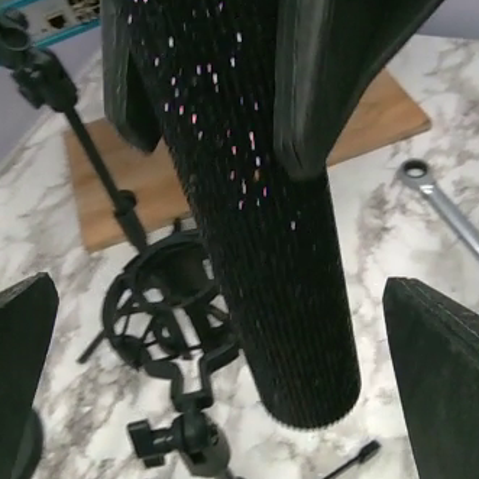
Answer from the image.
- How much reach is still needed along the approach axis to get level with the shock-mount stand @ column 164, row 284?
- approx. 0.095m
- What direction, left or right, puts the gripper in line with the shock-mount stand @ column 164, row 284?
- left
